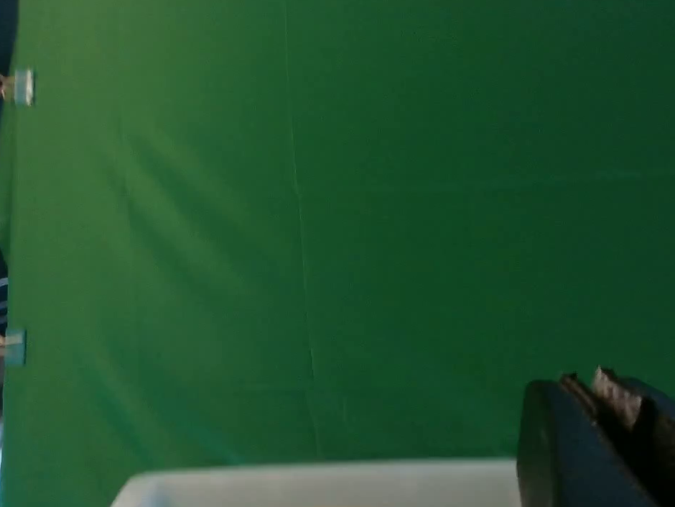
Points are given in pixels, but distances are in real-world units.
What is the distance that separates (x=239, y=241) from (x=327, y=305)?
0.122 metres

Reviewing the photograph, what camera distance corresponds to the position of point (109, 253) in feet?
2.389

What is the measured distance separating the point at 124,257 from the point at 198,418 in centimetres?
19.7

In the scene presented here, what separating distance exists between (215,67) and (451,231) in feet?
1.059

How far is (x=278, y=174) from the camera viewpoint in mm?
730

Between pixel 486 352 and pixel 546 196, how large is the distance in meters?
0.184

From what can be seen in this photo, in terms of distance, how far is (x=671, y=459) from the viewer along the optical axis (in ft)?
0.294

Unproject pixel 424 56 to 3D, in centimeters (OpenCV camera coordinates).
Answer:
(9.7, -22.0, 72.8)

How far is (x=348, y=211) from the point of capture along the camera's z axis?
0.722 metres

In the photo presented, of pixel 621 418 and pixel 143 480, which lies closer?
pixel 621 418

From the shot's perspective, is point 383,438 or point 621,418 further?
point 383,438

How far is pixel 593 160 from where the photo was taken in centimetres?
71.5

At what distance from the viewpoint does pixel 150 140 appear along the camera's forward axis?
74.3 cm

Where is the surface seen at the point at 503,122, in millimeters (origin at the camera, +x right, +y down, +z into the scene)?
(183, -145, 720)

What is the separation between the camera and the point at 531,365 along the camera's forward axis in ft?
2.308

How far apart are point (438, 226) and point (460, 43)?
206 mm

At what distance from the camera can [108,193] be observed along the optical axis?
28.98 inches

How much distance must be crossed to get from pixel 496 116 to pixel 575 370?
0.291 m

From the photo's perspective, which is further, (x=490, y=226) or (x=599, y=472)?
(x=490, y=226)

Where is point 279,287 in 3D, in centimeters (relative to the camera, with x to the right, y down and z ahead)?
(-6.4, 3.8, 72.0)

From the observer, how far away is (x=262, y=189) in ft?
2.401
